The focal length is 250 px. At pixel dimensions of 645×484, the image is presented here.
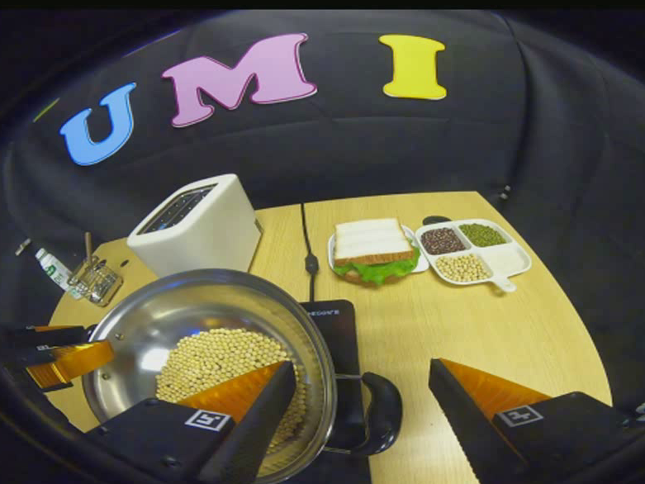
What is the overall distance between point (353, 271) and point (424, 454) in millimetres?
247

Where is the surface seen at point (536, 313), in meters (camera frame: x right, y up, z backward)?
(0.266, -0.089, -0.212)

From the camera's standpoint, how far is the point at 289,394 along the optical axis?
0.12 m

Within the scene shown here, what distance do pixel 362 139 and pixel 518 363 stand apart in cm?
58.5

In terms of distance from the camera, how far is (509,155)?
53.2 cm

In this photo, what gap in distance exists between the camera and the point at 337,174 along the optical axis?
62.7cm

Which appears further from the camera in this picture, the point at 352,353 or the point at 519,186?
the point at 519,186

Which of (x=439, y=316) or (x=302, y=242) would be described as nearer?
(x=439, y=316)

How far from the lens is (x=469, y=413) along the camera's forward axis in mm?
61

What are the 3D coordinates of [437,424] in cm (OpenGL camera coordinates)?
(9.6, -17.9, -14.3)

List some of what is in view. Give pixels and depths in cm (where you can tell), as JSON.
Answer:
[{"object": "cooktop", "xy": [335, 329], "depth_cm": 23.8}, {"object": "pot", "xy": [193, 312], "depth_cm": 21.4}, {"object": "sandwich plate", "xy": [375, 250]}]

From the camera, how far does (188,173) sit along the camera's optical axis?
0.61m

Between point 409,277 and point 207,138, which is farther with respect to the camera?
point 207,138

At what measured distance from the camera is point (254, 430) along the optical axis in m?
0.07

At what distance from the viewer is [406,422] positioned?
15.4 cm

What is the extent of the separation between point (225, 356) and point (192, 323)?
5.9 cm

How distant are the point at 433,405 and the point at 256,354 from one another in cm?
16.7

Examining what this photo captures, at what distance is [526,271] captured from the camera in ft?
0.88
